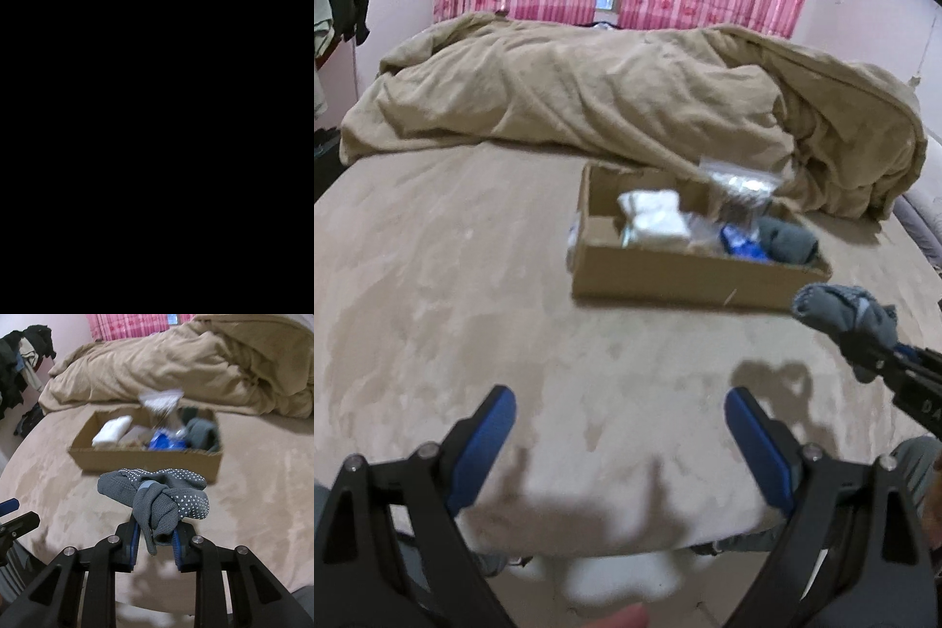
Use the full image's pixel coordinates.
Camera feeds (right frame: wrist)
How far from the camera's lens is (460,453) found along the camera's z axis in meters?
0.069

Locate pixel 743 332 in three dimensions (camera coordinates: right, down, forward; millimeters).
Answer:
(110, 18, 268)

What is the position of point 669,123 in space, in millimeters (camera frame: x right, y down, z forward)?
(61, -270, 358)

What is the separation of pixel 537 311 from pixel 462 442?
167 mm

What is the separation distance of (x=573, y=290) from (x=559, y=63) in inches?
14.31

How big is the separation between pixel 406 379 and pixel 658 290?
0.220 m

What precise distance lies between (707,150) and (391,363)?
464mm

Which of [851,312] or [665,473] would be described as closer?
[851,312]

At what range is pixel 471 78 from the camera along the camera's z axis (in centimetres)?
29.7

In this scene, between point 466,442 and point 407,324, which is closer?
point 466,442

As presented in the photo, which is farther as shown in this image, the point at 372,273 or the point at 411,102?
the point at 411,102

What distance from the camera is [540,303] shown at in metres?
0.239

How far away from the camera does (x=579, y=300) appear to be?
0.817ft

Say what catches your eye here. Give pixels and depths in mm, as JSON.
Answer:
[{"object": "rumpled beige duvet", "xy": [620, 86], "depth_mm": 333}, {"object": "shallow brown cardboard box", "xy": [688, 280], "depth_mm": 239}]

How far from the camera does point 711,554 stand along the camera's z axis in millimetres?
473

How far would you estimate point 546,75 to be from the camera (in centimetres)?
32.0

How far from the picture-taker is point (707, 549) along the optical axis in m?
0.478

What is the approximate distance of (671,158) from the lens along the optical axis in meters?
0.390
